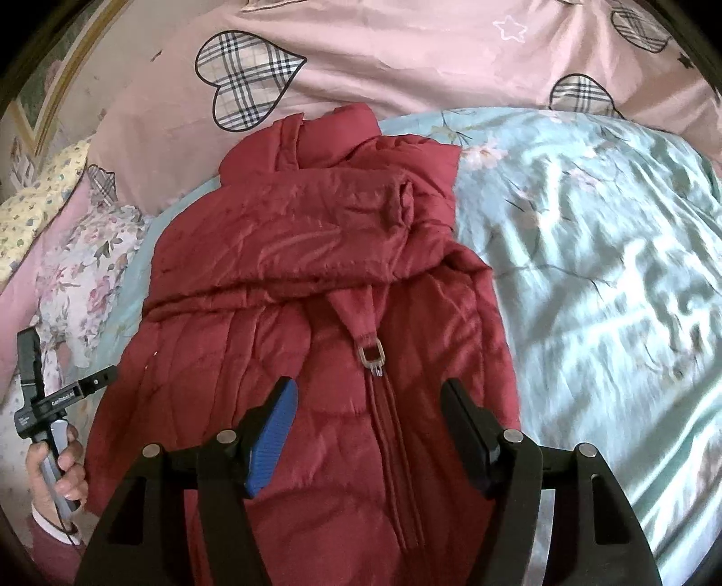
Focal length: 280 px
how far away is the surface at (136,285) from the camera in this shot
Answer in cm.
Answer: approx. 46.6 cm
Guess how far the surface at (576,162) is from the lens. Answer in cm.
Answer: approx. 26.3 cm
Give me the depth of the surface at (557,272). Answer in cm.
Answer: approx. 20.9 cm
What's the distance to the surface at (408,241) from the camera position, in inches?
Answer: approx. 9.2 in
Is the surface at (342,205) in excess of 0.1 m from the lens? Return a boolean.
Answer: true
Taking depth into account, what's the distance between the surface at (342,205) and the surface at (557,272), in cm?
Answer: approx. 21.0 cm
